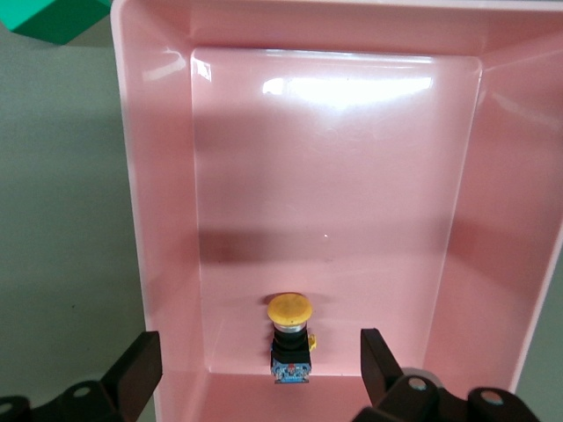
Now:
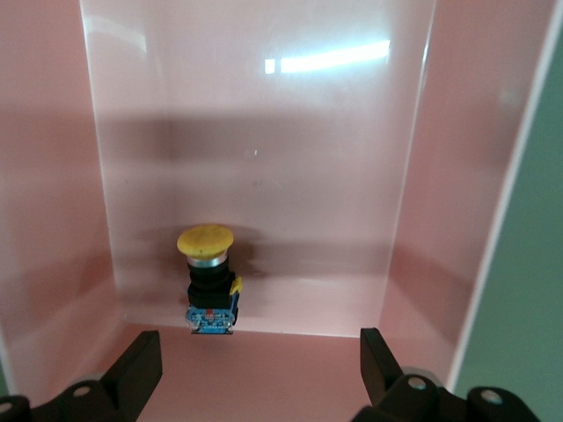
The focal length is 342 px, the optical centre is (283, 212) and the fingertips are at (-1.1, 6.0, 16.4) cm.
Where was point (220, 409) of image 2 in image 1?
out of view
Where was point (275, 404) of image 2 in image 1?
out of view
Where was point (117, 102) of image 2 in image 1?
[217, 220]
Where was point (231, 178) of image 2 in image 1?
[308, 258]
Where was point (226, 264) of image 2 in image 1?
[305, 328]
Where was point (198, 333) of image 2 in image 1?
[280, 383]
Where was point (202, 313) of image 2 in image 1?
[285, 367]
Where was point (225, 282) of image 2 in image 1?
[305, 342]
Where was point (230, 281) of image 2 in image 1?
[306, 339]
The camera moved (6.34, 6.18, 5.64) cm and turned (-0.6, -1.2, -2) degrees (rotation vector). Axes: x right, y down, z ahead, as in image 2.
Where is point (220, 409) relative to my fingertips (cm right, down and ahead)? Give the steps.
Match in image 1: out of view, so can't triangulate
Estimated depth: about 22.3 cm
Right of the camera: about -4.2 cm
Down from the camera: about 13.0 cm
From the fingertips = (right, down, depth) - fingertips = (-4.2, 13.0, 22.3) - (-1.1, 6.0, 16.4) = (-3.1, 7.0, 5.9) cm
Between the fingers? no
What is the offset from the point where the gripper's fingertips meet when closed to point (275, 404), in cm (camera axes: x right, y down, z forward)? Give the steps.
Match in image 1: out of view, so can't triangulate
Estimated depth: about 22.9 cm
Right of the camera = (x - centre x) * depth / focal length = (275 - 283) * 22.9 / 342 = -0.5 cm
Down from the camera = (y - centre y) * depth / focal length = (404 - 212) * 22.9 / 342 = 12.9 cm
From the fingertips = (right, down, depth) - fingertips = (-0.5, 12.9, 22.9) - (-1.1, 6.0, 16.4) = (0.6, 6.9, 6.5) cm
Between the fingers? no
